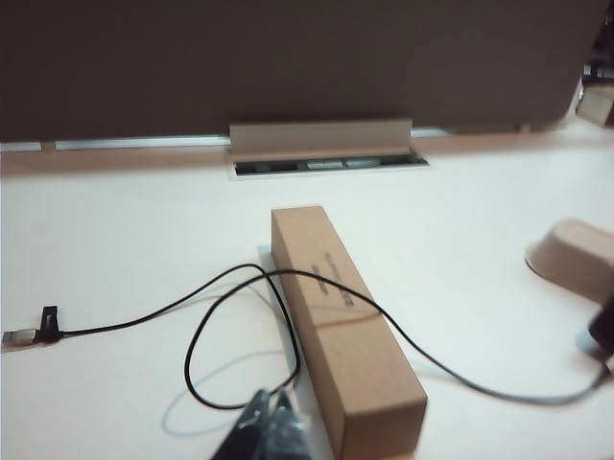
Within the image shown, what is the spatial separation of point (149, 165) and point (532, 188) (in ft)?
2.248

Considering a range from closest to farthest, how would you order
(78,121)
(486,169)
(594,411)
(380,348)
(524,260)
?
(380,348) → (594,411) → (524,260) → (78,121) → (486,169)

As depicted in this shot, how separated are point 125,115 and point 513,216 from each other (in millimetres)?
682

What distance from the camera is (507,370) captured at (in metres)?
0.437

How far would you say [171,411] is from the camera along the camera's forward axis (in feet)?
1.227

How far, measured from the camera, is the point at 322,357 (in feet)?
1.175

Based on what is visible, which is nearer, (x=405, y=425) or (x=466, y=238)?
(x=405, y=425)

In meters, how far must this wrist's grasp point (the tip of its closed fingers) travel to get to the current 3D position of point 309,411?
0.313

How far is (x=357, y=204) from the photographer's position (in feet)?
2.287

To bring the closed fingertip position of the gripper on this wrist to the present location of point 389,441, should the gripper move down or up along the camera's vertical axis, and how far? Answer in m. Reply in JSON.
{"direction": "down", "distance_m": 0.124}

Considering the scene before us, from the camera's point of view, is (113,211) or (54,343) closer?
(54,343)

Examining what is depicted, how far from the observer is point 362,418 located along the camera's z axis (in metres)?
0.313

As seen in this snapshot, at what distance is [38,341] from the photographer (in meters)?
0.425

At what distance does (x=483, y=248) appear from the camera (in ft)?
2.021

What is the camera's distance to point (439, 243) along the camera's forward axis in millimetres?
618

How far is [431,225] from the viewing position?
2.156ft

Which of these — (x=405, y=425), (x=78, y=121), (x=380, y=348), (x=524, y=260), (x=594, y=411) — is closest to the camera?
(x=405, y=425)

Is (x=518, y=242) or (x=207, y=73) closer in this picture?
(x=518, y=242)

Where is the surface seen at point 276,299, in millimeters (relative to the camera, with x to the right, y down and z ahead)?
(-44, 79, 499)

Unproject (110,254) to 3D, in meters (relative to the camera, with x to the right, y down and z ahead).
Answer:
(-0.257, 0.029, 0.549)

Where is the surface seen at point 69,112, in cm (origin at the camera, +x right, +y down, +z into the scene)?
(-41.9, -20.3, 74.7)

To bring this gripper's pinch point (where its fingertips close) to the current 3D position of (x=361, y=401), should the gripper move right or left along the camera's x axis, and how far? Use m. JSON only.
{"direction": "right", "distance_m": 0.043}

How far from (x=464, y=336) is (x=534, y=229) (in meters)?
0.289

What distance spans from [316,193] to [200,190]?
0.187 m

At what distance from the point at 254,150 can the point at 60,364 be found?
52.4 centimetres

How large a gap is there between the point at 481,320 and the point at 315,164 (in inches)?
17.13

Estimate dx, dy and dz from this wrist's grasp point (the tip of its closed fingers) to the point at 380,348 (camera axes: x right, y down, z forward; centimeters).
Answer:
(6.3, 5.9, 26.4)
